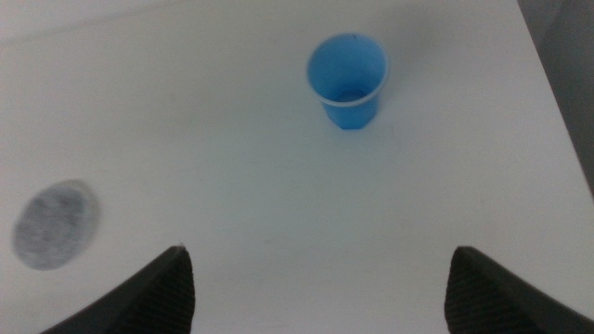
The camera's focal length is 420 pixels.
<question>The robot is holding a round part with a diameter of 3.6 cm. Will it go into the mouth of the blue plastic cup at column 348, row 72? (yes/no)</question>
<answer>yes</answer>
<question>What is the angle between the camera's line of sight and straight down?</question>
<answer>24°</answer>
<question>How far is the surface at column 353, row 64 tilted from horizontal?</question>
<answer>83°</answer>
